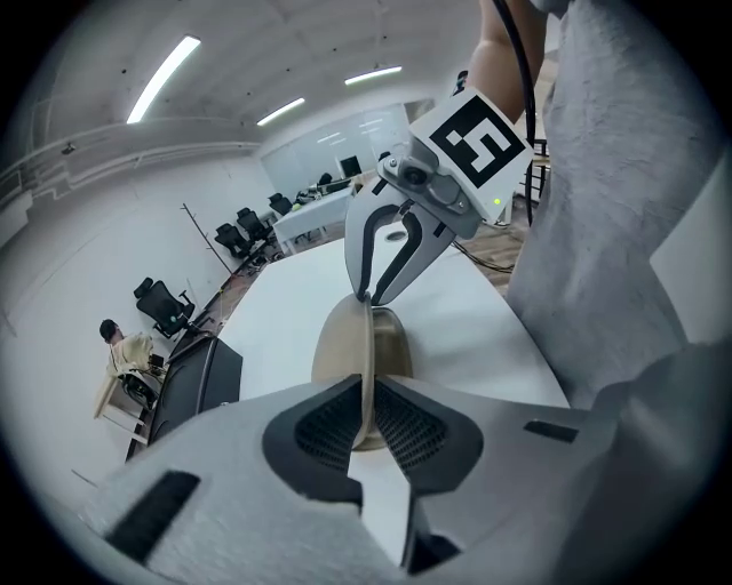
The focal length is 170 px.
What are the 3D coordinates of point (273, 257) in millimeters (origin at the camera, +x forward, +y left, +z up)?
(3055, 1785, 651)

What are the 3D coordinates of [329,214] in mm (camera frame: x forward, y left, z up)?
(1462, 332, 698)

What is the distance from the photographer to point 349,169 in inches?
144.34

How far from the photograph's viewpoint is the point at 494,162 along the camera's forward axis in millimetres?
83

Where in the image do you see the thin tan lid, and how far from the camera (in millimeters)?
(366,367), 118 millimeters

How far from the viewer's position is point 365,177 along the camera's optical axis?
3281mm

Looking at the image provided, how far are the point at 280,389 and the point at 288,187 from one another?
17.569 feet

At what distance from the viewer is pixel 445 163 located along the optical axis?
0.097 meters

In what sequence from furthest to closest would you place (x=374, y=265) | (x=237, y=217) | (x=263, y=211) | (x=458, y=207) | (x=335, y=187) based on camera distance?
1. (x=263, y=211)
2. (x=237, y=217)
3. (x=335, y=187)
4. (x=374, y=265)
5. (x=458, y=207)

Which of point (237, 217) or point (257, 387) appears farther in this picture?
point (237, 217)

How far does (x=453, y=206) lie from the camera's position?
0.123m

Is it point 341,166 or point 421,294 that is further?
point 341,166

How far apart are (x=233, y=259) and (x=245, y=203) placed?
1.522m

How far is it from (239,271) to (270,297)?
12.315 feet

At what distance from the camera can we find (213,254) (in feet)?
8.640

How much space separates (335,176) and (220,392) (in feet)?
16.194

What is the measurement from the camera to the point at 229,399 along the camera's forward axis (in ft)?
0.614

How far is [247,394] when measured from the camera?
0.694 feet
